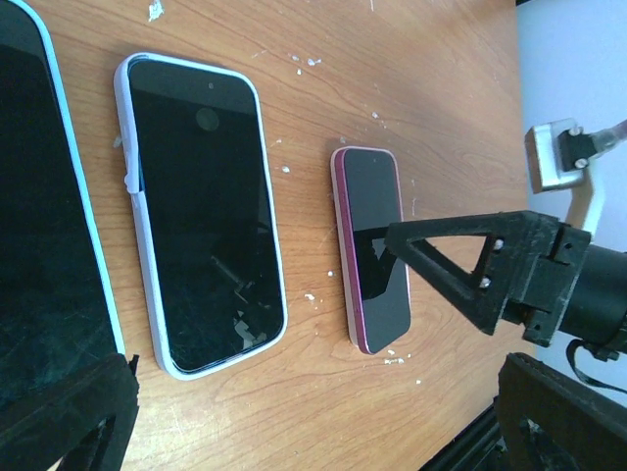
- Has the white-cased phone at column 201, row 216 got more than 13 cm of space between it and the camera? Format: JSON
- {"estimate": true}
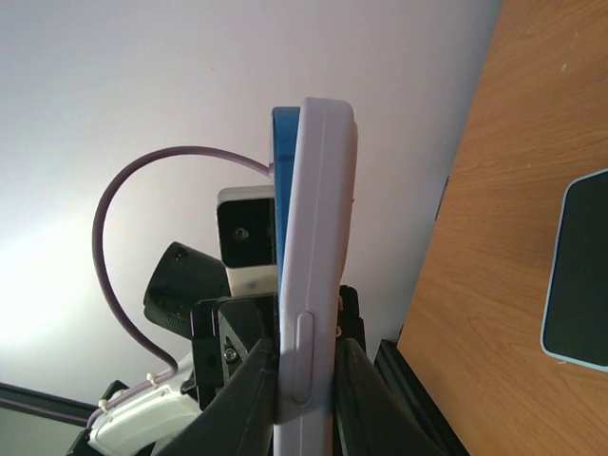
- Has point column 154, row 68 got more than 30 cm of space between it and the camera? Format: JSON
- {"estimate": true}
